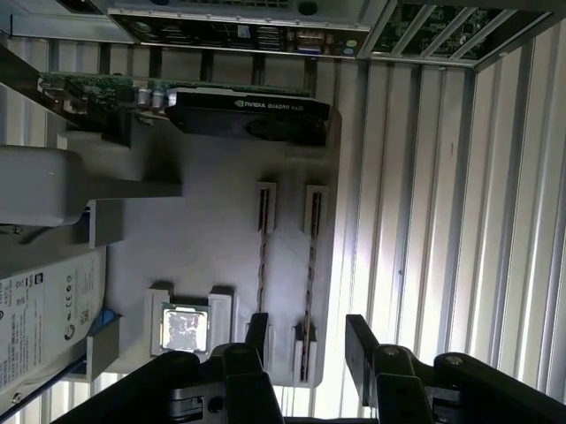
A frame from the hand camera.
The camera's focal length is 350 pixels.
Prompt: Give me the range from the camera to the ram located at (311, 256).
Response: 10.3 in

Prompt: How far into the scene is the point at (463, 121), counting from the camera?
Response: 10.2 in

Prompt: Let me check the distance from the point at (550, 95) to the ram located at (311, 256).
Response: 8.5 in

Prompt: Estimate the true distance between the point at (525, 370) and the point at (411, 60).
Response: 10.1 in

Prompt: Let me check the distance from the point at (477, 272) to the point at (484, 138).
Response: 4.1 in

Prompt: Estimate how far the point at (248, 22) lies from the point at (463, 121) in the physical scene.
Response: 6.7 in

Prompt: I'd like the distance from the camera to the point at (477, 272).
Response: 10.6 in

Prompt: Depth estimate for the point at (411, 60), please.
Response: 9.7 in

